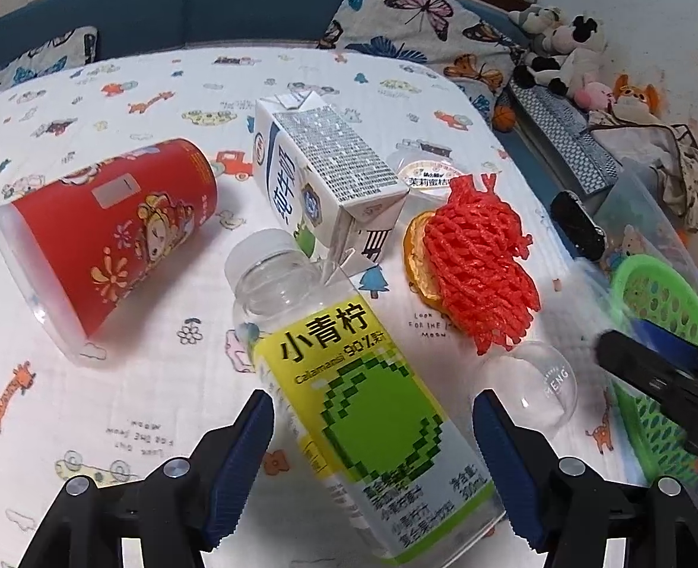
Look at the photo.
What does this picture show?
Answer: A gripper is over a patterned cloth holding an empty-looking plastic bottle, a carton, a red cup and a few other small items, with stuffed toys in the background.
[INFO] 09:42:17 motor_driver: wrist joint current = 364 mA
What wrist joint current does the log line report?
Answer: 364 mA
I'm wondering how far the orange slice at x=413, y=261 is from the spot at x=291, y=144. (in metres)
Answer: 0.092
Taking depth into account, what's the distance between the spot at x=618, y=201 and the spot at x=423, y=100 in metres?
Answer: 0.600
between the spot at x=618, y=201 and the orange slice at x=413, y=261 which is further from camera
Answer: spot at x=618, y=201
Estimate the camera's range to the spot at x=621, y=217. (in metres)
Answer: 0.651
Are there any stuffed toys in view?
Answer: Yes, there are stuffed toys at the top right.
